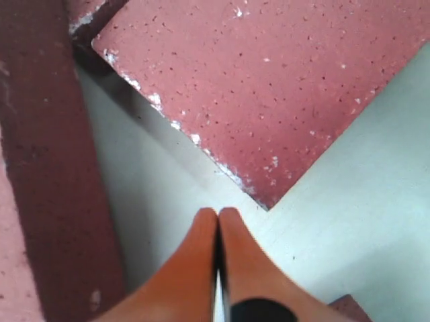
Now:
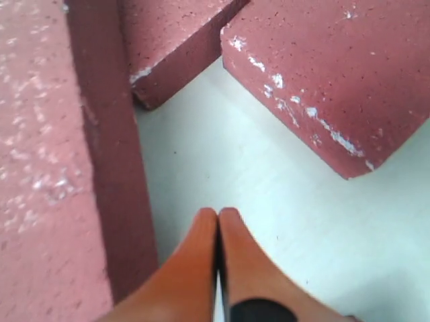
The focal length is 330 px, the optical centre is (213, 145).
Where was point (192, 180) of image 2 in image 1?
[156, 146]
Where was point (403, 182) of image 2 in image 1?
[399, 129]
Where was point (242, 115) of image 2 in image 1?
hidden
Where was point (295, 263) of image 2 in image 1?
[276, 231]
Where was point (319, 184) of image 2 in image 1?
hidden
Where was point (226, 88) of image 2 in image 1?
hidden
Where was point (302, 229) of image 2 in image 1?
hidden
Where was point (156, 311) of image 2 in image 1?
on the gripper
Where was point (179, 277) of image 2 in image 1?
on the gripper
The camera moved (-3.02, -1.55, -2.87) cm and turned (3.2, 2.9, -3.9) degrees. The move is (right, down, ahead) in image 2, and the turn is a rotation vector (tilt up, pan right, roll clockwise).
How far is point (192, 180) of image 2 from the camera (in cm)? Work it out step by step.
Match in image 1: (156, 146)
Lens distortion: small
Without the rotation = (156, 146) rotated by (-3.2, -2.9, 3.9) degrees = (138, 160)
Parallax in x = 138 − 192 = -54 px
Pixels from centre = 138 − 213 = -75 px
Depth = (focal length × move right − pixels from centre × move ahead) ÷ parallax = (330 × (-3.02) − (-75) × (-2.87)) ÷ (-54) = (-996.6 − 215.25) ÷ (-54) = -1211.85 ÷ (-54) = 22.4 cm
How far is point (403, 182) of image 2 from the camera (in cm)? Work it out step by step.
Match in image 1: (399, 129)
Lens distortion: small
Without the rotation = (399, 129) rotated by (-3.2, -2.9, 3.9) degrees = (378, 159)
Parallax in x = 378 − 403 = -25 px
Pixels from centre = 378 − 213 = 165 px
Depth = (focal length × move right − pixels from centre × move ahead) ÷ parallax = (330 × (-3.02) − 165 × (-2.87)) ÷ (-25) = (-996.6 − (-473.55)) ÷ (-25) = -523.05 ÷ (-25) = 20.9 cm
